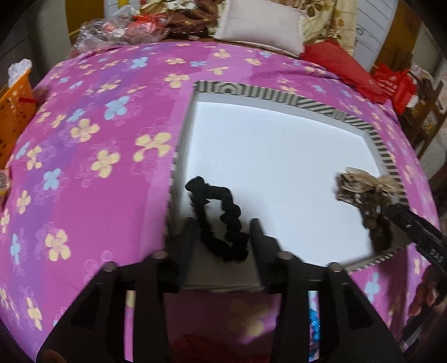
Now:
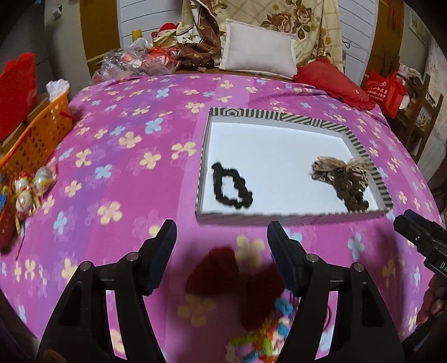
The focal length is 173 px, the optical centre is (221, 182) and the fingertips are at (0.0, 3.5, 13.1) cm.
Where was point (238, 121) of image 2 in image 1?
[236, 101]
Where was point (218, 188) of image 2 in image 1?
[199, 223]
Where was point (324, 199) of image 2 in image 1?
[349, 231]
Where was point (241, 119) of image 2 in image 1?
[240, 100]
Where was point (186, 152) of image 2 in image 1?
[155, 149]
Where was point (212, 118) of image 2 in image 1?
[198, 96]
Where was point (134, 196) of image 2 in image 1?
[85, 222]
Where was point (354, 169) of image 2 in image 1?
[384, 187]
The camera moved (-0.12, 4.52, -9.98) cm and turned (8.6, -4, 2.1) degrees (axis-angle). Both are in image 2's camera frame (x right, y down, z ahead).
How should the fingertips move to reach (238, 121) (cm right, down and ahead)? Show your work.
In image 1: (236, 101)
Lens distortion: small
Without the rotation = (236, 101) rotated by (-8.6, 4, -2.1) degrees = (245, 130)
Parallax in y = 130 - 121 = 9 px, too small to triangulate
Depth ≈ 33.7 cm
Right of the camera ≈ 3.6 cm
Down from the camera ≈ -12.6 cm
From the fingertips = (right, down, depth) - fingertips = (3.6, -12.6, 33.7) - (0.0, 3.5, 13.1) = (3.6, -16.1, 20.6) cm
Would closing now pinch that exact spot? no
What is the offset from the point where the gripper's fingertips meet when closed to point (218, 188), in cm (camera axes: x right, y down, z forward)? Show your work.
In image 1: (199, 223)
Lens distortion: small
Without the rotation = (199, 223) rotated by (-8.6, 4, -2.1) degrees = (212, 252)
Parallax in y = 252 - 188 = 64 px
Pixels from centre = 252 - 182 = 70 px
Depth = (focal length · move down - pixels from centre · move ahead) / parallax = (173 · 4.52 - 70 · (-9.98)) / 64 = (781.96 - (-698.6)) / 64 = 1480.56 / 64 = 23.1 cm
Right of the camera = (x - centre x) · depth / focal length = (218 - 221) · 23.1 / 173 = -0.4 cm
Down from the camera = (y - centre y) · depth / focal length = (188 - 182) · 23.1 / 173 = 0.8 cm
From the fingertips = (right, down, depth) - fingertips = (-0.4, 0.8, 23.1) - (0.0, 3.5, 13.1) = (-0.4, -2.7, 10.0) cm
Would closing now pinch that exact spot? no
